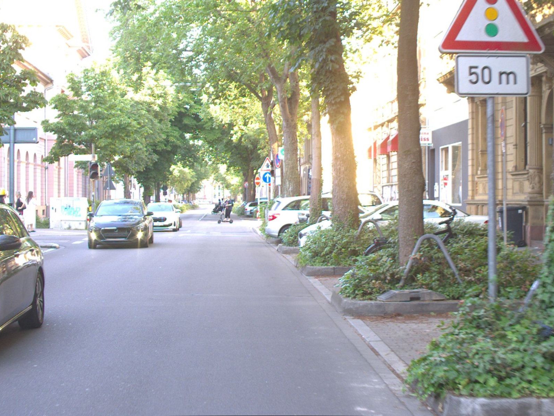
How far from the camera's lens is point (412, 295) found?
14.9 meters

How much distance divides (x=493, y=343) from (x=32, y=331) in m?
6.37

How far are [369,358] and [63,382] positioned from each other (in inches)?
122

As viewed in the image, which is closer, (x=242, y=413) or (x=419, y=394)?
(x=242, y=413)

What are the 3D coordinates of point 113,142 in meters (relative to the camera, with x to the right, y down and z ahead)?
(-7.84, -3.14, 56.81)

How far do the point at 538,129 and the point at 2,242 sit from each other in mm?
22320

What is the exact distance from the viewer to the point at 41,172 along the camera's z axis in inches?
2892

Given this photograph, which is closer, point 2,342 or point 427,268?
point 2,342

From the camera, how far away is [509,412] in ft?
24.8

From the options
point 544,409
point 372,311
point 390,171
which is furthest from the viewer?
point 390,171

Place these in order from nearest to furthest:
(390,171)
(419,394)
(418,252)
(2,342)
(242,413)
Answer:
(242,413) → (419,394) → (2,342) → (418,252) → (390,171)

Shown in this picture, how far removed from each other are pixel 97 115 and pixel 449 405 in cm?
5112

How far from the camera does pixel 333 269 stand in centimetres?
2183

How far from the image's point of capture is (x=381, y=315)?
14778 mm

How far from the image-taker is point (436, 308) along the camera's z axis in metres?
14.8

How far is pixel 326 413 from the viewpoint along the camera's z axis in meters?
8.42

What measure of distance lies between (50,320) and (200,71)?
119ft

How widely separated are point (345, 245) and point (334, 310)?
6636mm

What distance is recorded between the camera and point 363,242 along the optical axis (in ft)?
73.5

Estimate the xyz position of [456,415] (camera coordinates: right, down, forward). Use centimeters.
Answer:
(119, 136, 786)

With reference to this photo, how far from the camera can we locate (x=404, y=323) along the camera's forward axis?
1439cm

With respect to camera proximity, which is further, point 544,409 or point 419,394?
point 419,394

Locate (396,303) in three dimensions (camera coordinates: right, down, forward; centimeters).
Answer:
(149, 119, 1485)
